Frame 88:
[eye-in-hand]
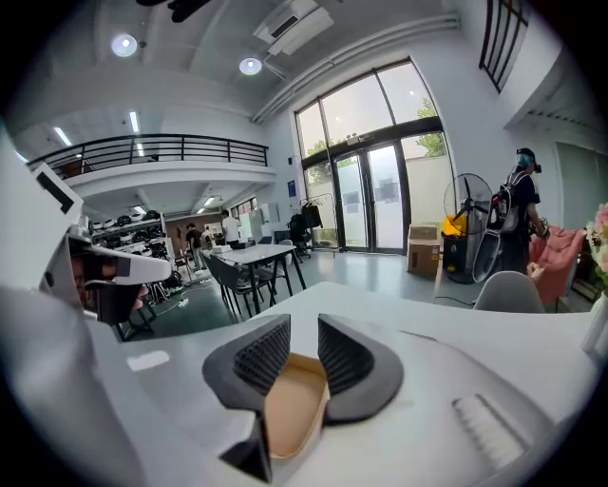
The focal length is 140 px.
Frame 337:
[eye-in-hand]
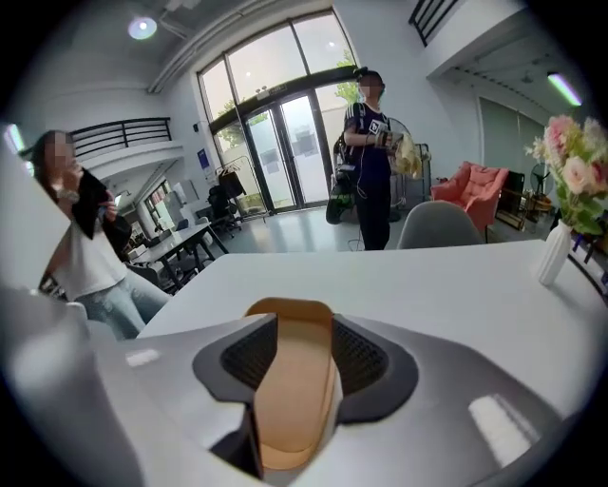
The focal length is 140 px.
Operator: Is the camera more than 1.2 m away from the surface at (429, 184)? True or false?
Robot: True.
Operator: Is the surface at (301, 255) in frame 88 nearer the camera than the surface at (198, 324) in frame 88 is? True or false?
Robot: False.
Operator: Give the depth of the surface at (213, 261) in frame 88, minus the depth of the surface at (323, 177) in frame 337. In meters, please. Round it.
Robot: -1.5 m.
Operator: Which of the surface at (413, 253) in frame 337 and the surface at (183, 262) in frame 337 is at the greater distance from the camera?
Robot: The surface at (183, 262) in frame 337.
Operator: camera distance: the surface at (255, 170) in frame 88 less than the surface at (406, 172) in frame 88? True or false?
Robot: False.
